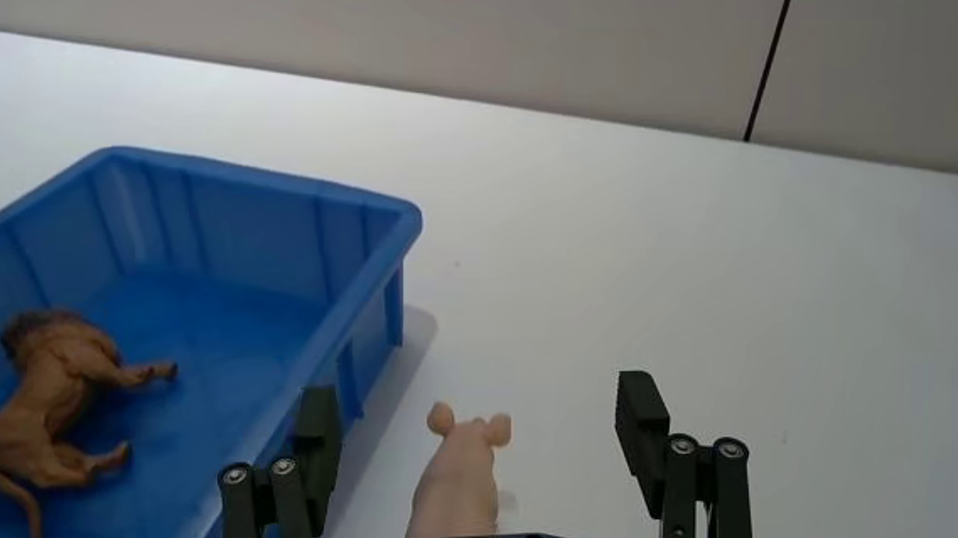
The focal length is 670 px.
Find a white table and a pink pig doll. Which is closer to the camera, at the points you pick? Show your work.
White table: at (732, 262), depth: about 39.5 cm
Pink pig doll: at (459, 486), depth: about 21.6 cm
Comparison: 21.6 < 39.5
Closer to the camera: pink pig doll
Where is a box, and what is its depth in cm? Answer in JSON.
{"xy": [262, 179], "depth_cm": 32.3}
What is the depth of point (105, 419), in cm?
28.9
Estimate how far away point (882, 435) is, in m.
0.293
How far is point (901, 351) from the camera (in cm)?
33.7
